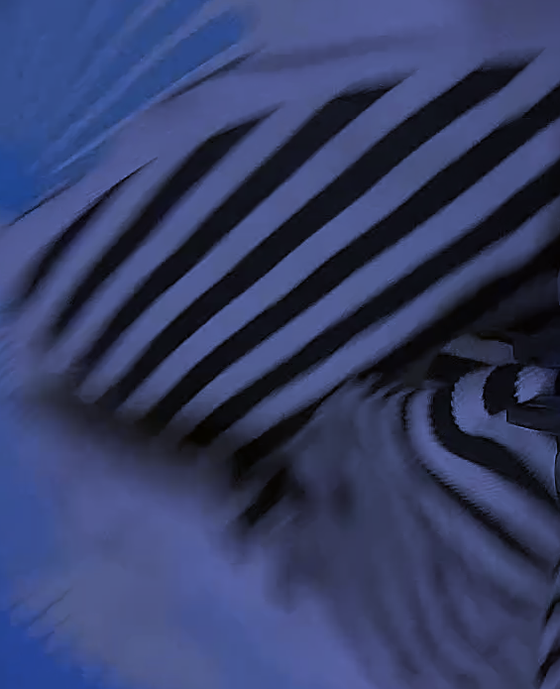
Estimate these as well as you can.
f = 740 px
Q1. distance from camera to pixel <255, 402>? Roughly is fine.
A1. 0.23 meters

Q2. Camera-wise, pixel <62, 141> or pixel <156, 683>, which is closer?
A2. pixel <62, 141>

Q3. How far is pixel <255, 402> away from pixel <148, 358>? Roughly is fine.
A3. 0.04 meters

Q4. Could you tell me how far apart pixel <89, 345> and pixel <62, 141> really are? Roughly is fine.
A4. 0.07 meters

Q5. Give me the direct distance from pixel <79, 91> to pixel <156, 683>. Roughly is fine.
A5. 0.33 meters

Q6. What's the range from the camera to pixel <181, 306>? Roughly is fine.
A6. 0.23 meters

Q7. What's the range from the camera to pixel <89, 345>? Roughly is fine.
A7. 0.25 meters

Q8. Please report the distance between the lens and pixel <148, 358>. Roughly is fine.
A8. 0.24 meters

